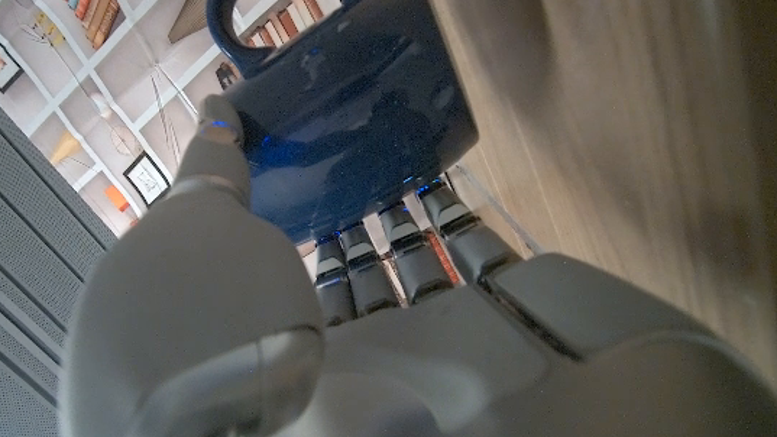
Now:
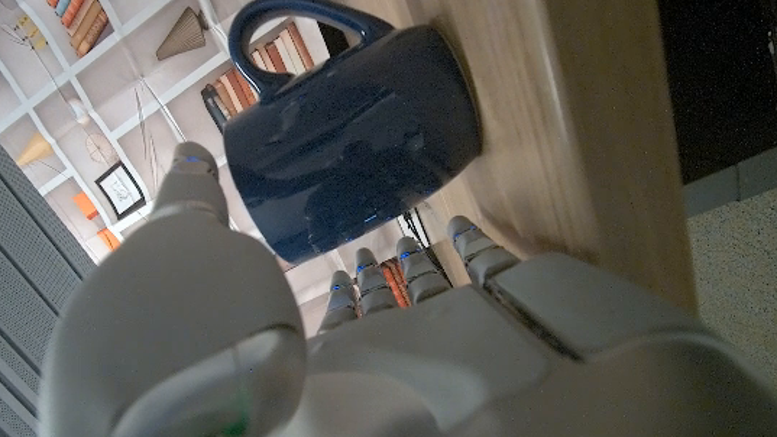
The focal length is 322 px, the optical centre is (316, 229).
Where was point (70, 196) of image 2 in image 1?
[101, 189]
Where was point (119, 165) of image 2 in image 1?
[144, 156]
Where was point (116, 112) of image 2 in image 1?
[136, 102]
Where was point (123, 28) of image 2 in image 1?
[134, 13]
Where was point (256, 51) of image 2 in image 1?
[269, 21]
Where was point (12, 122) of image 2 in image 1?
[41, 122]
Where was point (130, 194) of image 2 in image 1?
[157, 184]
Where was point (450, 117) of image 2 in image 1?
moved
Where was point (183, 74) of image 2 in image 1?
[196, 55]
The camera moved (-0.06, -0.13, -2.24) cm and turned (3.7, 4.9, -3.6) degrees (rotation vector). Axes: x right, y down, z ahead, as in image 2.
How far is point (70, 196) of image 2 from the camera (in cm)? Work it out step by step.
Same point in image 1: (101, 189)
Lens distortion: small
Corrected for the turn = (101, 189) rotated by (-3.7, -4.9, 3.6) degrees = (63, 193)
Shift in x = 63 - 70 = -7 px, too small to triangulate
Depth ≈ 84.6 cm
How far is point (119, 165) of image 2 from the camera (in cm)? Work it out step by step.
Same point in image 1: (144, 156)
Lens distortion: small
Corrected for the turn = (144, 156) rotated by (-3.7, -4.9, 3.6) degrees = (114, 163)
Shift in x = 114 - 119 = -5 px, too small to triangulate
Depth ≈ 80.6 cm
